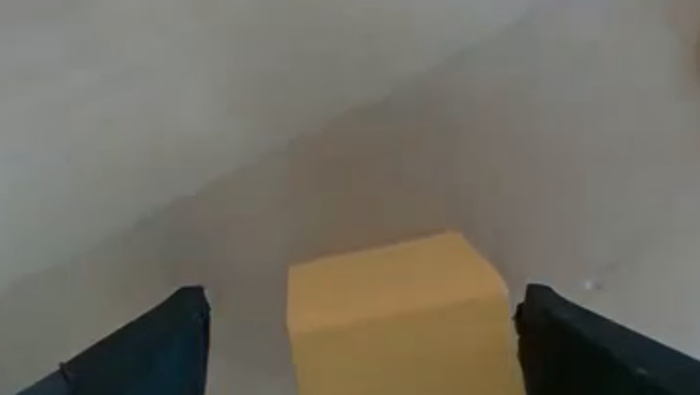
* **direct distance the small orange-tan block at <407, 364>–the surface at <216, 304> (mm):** 42
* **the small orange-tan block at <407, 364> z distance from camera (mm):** 92
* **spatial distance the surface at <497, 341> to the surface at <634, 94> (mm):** 57
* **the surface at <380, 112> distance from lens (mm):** 115
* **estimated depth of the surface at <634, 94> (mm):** 120
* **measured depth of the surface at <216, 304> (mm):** 117
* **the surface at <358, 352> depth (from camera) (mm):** 91
